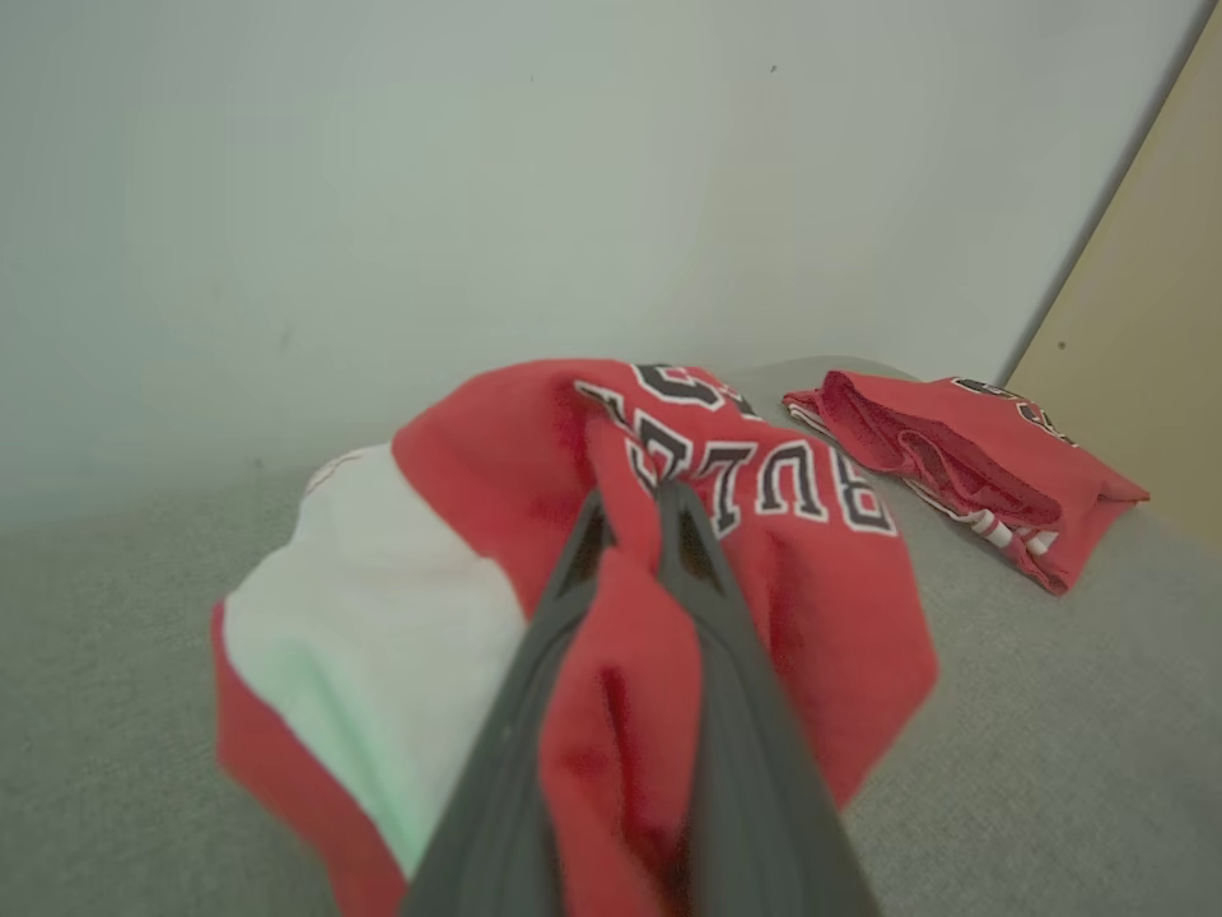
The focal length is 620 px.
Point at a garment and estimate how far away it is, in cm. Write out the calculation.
Position in the image: (951, 434)
Opposite edges: (858, 373), (1101, 537)
Apparent size = sqrt((1101 - 858)^2 + (537 - 373)^2) = 293 px
True size ≈ 17.1 cm
Depth = focal length * true size / apparent size = 620 * 17.1 / 293 = 36.2 cm
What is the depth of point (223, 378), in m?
0.383
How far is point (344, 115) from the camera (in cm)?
34.4
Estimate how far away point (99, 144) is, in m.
0.288
